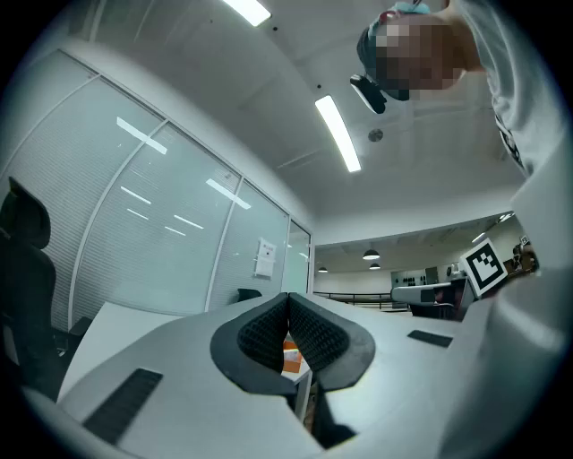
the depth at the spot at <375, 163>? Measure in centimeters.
278.4

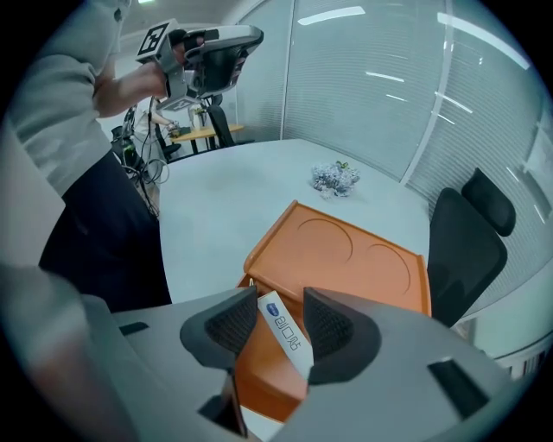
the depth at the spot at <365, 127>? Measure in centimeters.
63.6

